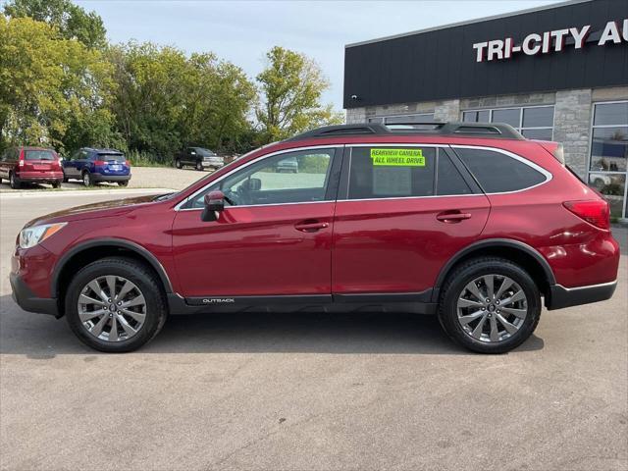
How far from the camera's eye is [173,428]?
322cm

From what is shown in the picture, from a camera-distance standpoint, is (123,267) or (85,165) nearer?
(123,267)

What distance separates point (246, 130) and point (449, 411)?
5679 cm

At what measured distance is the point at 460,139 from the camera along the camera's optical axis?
4.55 meters

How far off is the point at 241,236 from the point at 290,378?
116 centimetres

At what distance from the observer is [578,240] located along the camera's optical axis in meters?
4.35

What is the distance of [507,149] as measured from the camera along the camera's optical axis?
4508 mm

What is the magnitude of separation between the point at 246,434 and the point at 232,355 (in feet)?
4.25

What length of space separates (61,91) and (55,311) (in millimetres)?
34017

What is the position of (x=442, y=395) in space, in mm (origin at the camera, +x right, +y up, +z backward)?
(863, -1081, -3658)

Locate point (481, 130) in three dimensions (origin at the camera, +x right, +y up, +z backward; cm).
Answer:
(143, 90, -466)

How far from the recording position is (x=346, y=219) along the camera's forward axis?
4328 millimetres

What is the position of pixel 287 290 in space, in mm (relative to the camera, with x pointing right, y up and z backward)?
(-211, -449, -4398)

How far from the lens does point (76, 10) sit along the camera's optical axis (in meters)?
63.1

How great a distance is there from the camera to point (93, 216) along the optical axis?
4.44 m

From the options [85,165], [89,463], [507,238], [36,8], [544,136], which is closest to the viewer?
[89,463]

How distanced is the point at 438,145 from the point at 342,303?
60.3 inches

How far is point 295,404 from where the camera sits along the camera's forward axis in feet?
11.6

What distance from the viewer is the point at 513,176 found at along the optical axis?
14.6 feet

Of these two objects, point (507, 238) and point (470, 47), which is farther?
point (470, 47)

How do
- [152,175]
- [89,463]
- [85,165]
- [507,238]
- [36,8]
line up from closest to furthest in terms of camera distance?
[89,463] < [507,238] < [85,165] < [152,175] < [36,8]

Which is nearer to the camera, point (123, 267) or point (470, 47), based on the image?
point (123, 267)

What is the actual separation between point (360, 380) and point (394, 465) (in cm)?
109
